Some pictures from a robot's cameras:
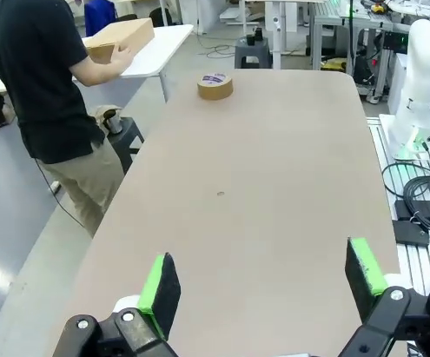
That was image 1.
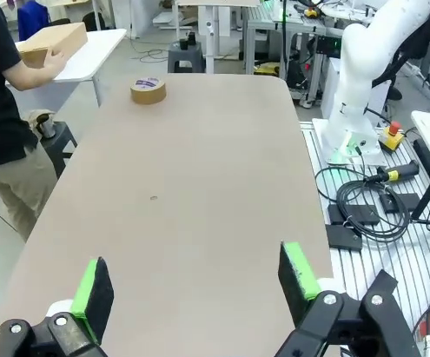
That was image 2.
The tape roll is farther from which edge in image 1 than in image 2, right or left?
Left

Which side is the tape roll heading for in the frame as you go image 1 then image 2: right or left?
Left

